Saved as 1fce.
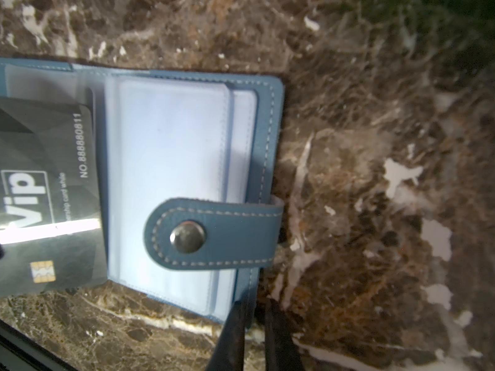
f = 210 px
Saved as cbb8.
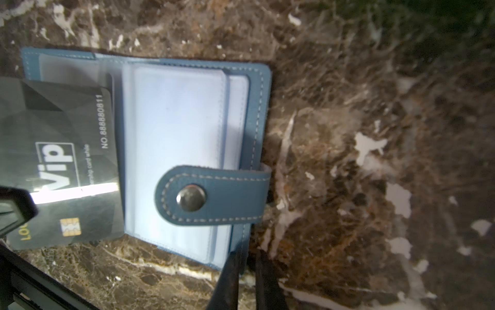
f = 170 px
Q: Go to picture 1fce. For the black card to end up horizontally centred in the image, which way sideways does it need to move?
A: Right
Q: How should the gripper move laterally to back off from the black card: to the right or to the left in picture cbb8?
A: Right
